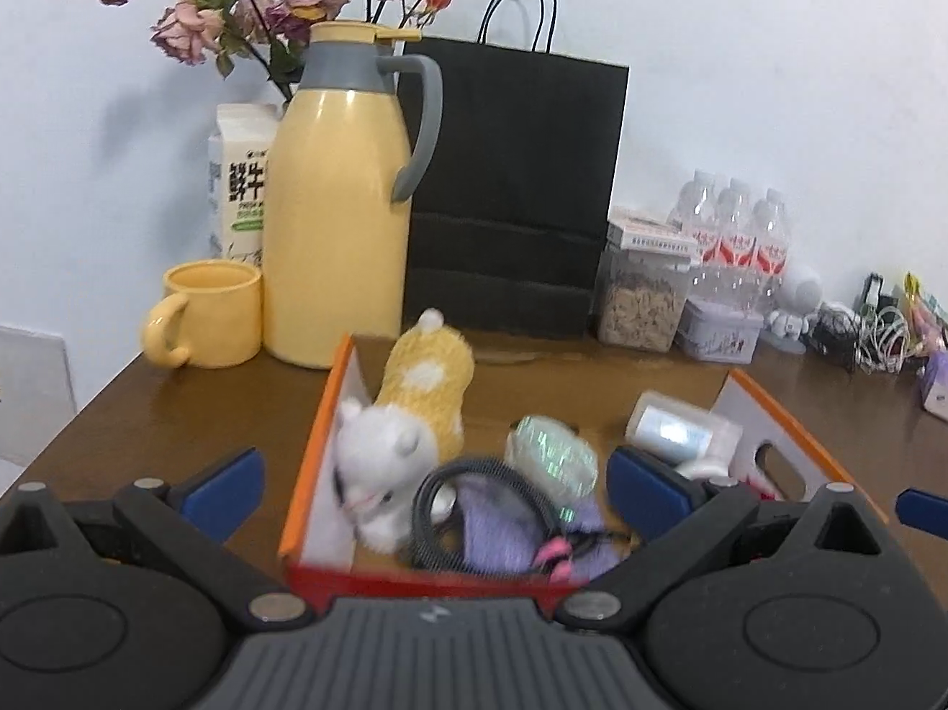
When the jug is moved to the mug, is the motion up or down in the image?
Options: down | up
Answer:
down
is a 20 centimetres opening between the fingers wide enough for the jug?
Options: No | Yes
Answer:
Yes
